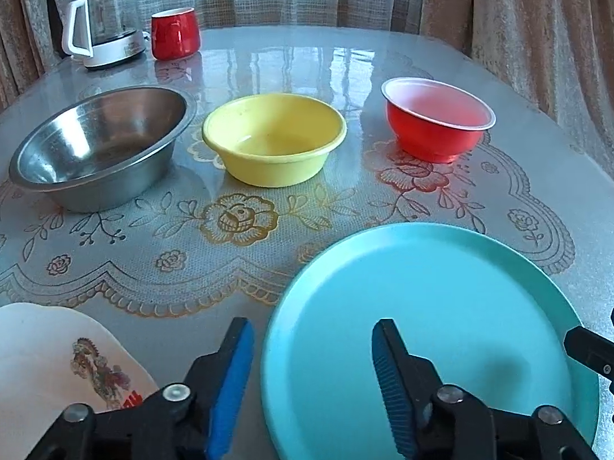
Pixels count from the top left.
the yellow bowl seen at <275, 140> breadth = 10.6 cm
depth reading for the teal plate = 17.9 cm
measured distance the steel bowl seen at <105, 146> to the yellow bowl seen at <275, 140> = 17.5 cm
